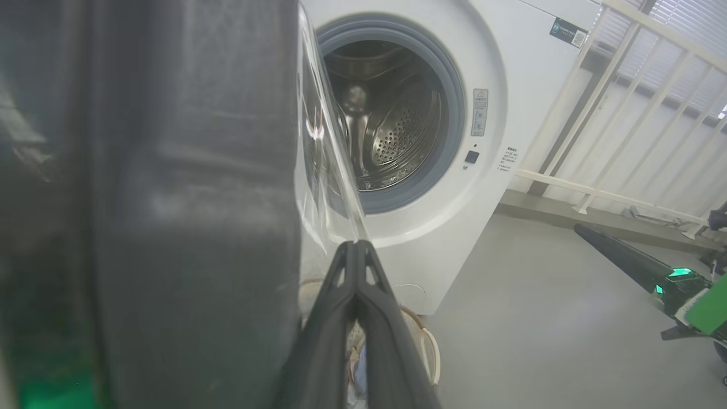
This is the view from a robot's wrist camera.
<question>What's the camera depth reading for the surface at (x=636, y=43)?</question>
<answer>Approximately 102.0 centimetres.</answer>
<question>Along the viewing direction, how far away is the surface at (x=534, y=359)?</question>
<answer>Approximately 70.3 centimetres.</answer>
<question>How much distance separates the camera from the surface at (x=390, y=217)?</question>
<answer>Approximately 57.9 centimetres.</answer>
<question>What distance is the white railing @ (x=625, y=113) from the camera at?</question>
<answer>Approximately 117.8 centimetres.</answer>
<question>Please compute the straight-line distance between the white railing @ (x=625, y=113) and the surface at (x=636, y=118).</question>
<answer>Approximately 6.2 centimetres.</answer>
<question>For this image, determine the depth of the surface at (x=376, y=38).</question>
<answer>Approximately 41.1 centimetres.</answer>
